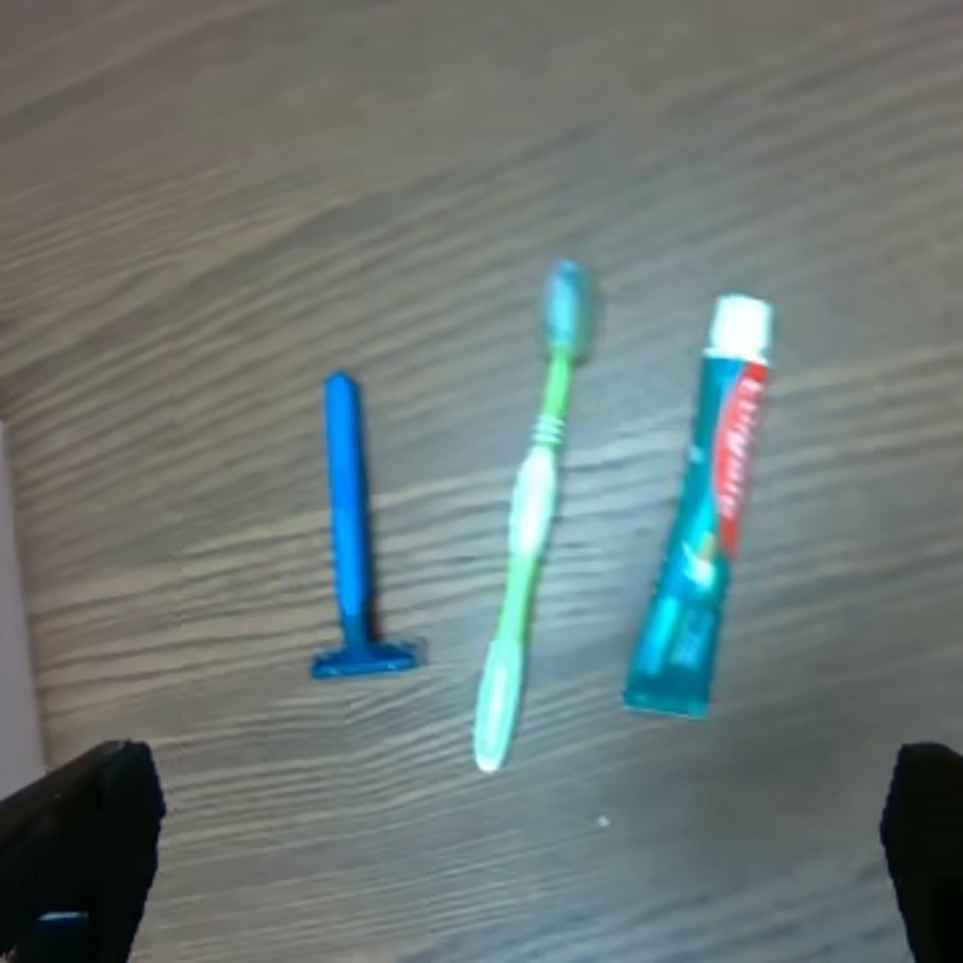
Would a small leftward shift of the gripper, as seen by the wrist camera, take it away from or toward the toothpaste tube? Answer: Away from
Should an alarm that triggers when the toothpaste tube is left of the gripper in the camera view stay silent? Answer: Yes
